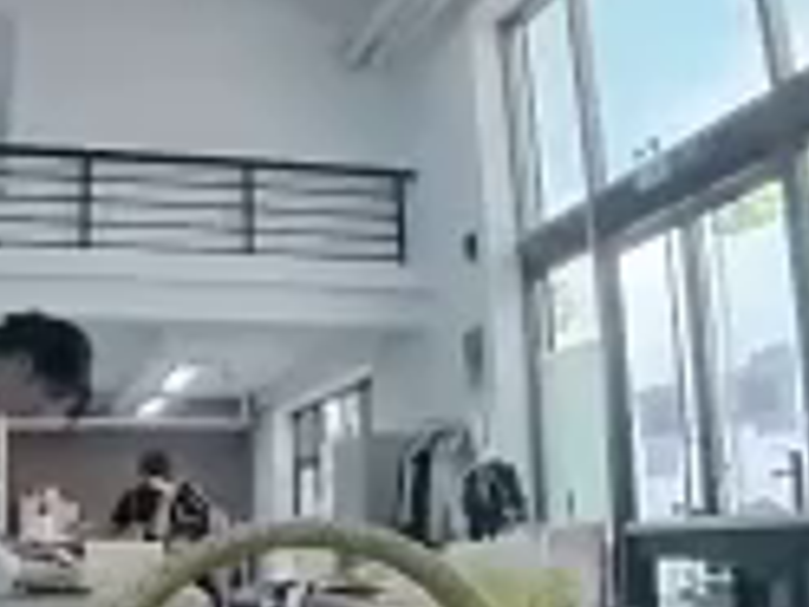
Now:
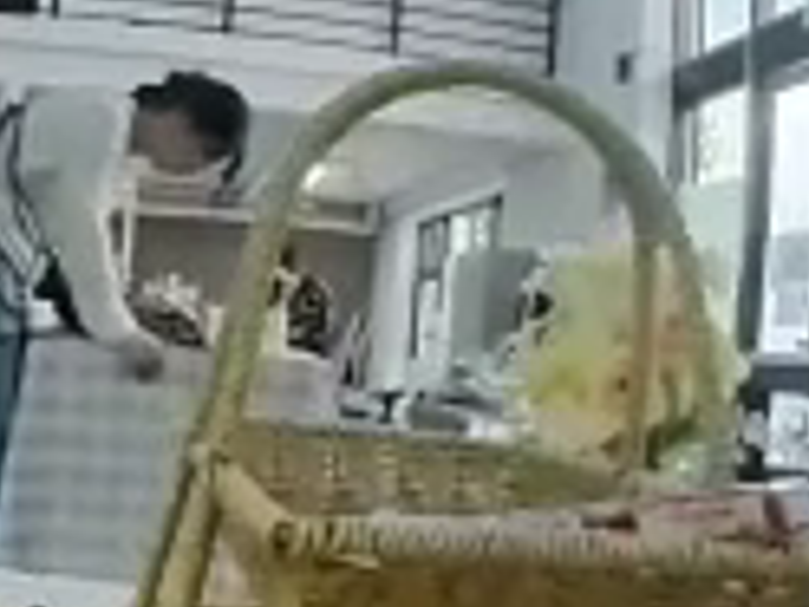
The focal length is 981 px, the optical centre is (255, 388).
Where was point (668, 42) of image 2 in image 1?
[510, 217]
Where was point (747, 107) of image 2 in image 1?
[593, 271]
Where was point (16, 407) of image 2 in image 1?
out of view
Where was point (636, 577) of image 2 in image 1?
moved
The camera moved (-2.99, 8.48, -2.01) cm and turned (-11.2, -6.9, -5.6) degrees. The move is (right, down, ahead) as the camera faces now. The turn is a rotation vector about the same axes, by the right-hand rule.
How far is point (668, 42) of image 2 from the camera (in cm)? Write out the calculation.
Match in image 1: (510, 217)
Lens distortion: too large to triangulate
Estimated depth: about 555.1 cm
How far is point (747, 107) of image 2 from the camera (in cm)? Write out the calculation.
Match in image 1: (593, 271)
Lens distortion: too large to triangulate
Estimated depth: about 501.8 cm
